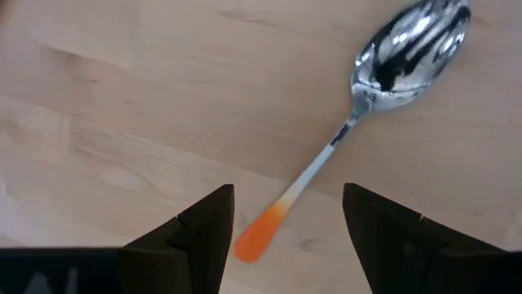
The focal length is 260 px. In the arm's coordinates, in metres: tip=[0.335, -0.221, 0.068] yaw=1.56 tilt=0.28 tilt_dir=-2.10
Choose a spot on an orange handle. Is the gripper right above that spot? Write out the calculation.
Orange handle: pixel (254, 240)
Spot straight below the gripper: (303, 153)
Error right in the image ≈ -0.034 m
Error up in the image ≈ -0.069 m
Image right, in the arm's axes = (cos(yaw), sin(yaw)) = (cos(1.56), sin(1.56)) = (0.011, 1.000)
Image up, in the arm's axes = (-sin(yaw), cos(yaw)) = (-1.000, 0.011)
Move = error right × image right + error up × image up = -0.034 × (0.011, 1.000) + (-0.069) × (-1.000, 0.011) = (0.069, -0.035) m
New position = tip + move = (0.335, -0.221) + (0.069, -0.035) = (0.404, -0.256) m
Distance to move = √(0.069² + (-0.035)²) = 0.077 m
Lined up (within 0.02 m)? 0.077 ≥ 0.02, so no
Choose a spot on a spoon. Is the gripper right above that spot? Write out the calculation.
Spoon: pixel (406, 54)
Spot straight below the gripper: (303, 153)
Error right in the image ≈ 0.053 m
Error up in the image ≈ 0.061 m
Image right, in the arm's axes = (cos(yaw), sin(yaw)) = (cos(1.56), sin(1.56)) = (0.011, 1.000)
Image up, in the arm's axes = (-sin(yaw), cos(yaw)) = (-1.000, 0.011)
Move = error right × image right + error up × image up = 0.053 × (0.011, 1.000) + 0.061 × (-1.000, 0.011) = (-0.060, 0.054) m
New position = tip + move = (0.335, -0.221) + (-0.060, 0.054) = (0.275, -0.167) m
Distance to move = √((-0.060)² + 0.054²) = 0.081 m
Lined up (within 0.02 m)? 0.081 ≥ 0.02, so no
